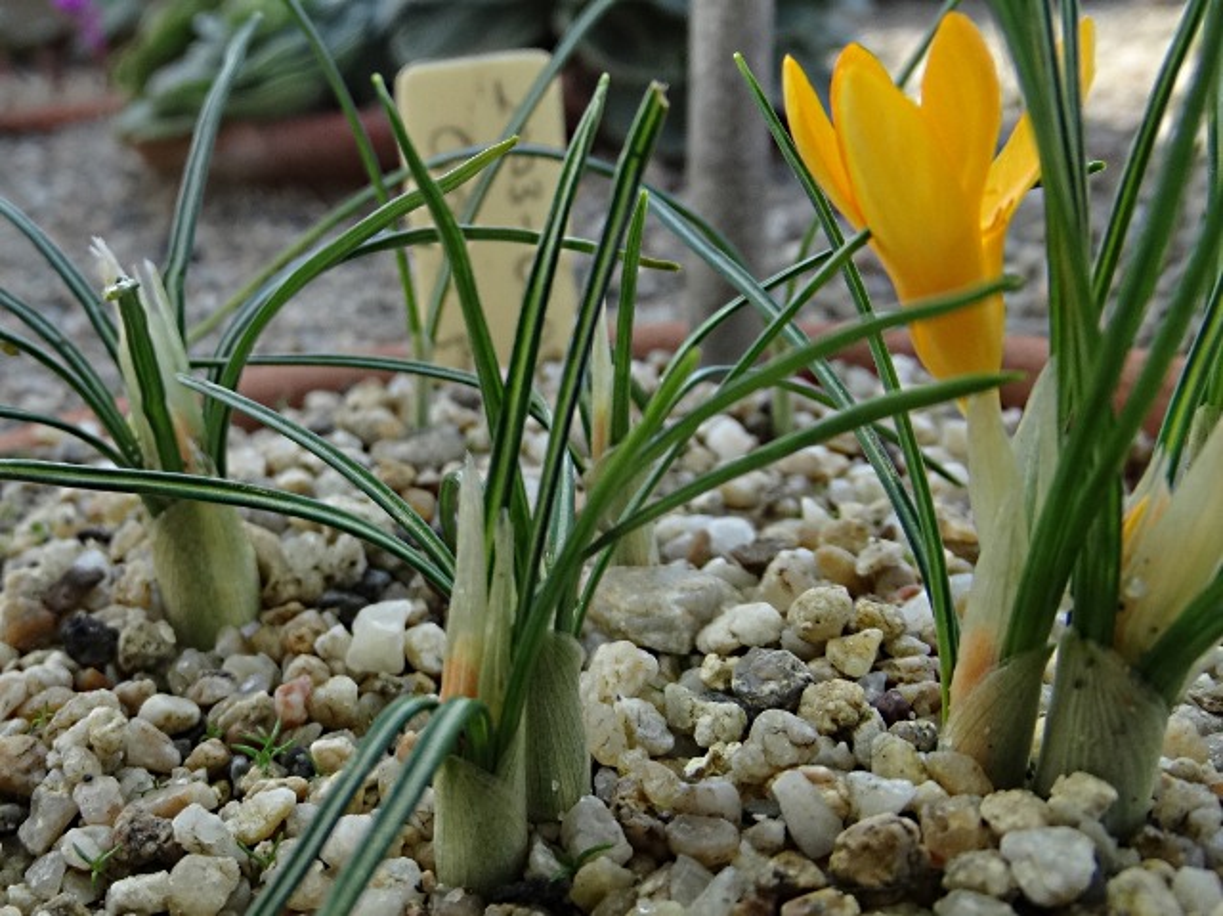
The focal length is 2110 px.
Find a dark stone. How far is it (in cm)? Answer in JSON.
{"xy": [771, 679], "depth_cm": 22.9}
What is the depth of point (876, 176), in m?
0.191
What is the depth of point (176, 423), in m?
0.251
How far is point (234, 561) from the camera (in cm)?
25.8
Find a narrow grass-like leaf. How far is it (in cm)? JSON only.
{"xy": [572, 394], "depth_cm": 19.5}
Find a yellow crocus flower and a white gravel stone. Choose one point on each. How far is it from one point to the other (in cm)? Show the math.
Yellow crocus flower: at (923, 178), depth ≈ 19.1 cm
White gravel stone: at (658, 605), depth ≈ 24.7 cm
Offset in the image plane ≈ 4.8 cm
Depth offset = 24.7 − 19.1 = 5.6 cm
Straight-line distance = √(offset in the image plane² + depth offset²) = √(4.8² + 5.6²) = 7.4 cm
